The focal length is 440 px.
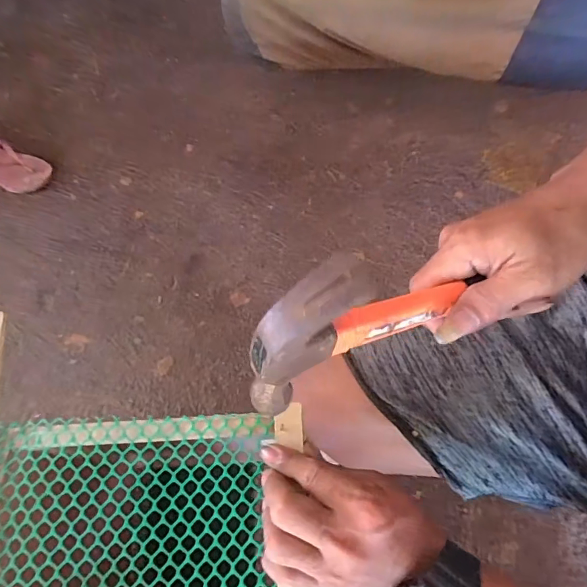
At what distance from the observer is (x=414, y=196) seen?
0.895 metres

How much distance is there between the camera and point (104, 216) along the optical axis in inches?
34.21

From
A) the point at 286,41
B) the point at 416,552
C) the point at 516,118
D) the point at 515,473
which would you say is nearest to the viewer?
the point at 416,552

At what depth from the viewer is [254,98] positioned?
1011 mm

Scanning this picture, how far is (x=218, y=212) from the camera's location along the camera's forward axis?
879mm

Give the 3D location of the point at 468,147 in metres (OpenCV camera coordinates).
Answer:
(0.369, -0.309, 0.939)

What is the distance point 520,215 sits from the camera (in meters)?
0.290

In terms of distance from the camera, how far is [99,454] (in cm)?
33.6

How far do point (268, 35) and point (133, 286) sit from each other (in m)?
0.515

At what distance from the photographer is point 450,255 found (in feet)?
0.981

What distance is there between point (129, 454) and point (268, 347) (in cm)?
17.5

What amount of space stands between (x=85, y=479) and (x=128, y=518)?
1.77 inches

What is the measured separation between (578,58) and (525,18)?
4.96 inches

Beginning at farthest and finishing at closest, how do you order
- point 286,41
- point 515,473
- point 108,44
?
point 108,44 > point 286,41 > point 515,473

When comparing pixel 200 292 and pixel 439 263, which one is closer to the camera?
pixel 439 263

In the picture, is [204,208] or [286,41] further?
[204,208]

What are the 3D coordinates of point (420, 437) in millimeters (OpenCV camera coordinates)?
(118, 134, 410)

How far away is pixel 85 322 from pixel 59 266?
0.136 m

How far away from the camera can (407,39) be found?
0.725 meters

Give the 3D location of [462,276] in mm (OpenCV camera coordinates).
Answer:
(115, -12, 301)

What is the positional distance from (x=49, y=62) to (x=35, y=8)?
23.4 centimetres

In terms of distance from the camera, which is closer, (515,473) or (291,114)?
(515,473)

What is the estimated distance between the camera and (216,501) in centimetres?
33.1
